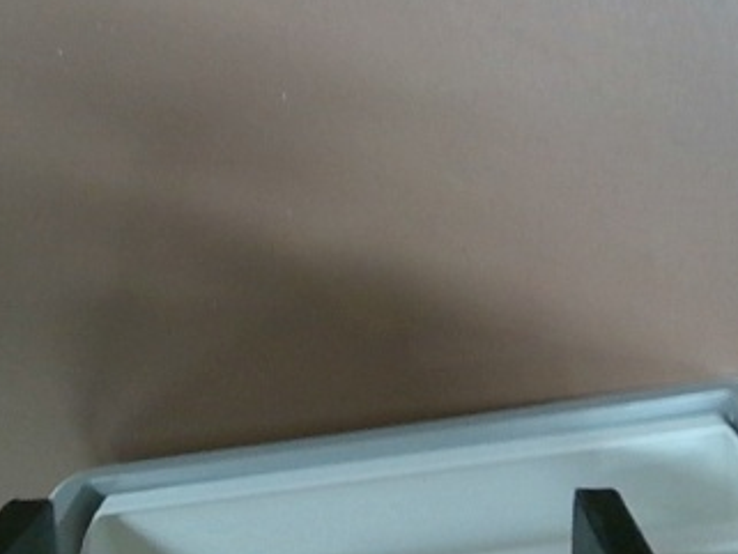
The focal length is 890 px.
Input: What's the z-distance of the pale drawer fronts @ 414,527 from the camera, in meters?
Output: 0.355 m
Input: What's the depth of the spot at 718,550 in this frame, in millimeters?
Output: 279 mm
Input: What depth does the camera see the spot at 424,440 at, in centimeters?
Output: 36.1 cm
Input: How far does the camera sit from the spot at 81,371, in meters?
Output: 0.376 m
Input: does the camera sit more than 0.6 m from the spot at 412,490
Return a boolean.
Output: false
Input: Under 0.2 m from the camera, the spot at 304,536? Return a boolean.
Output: false
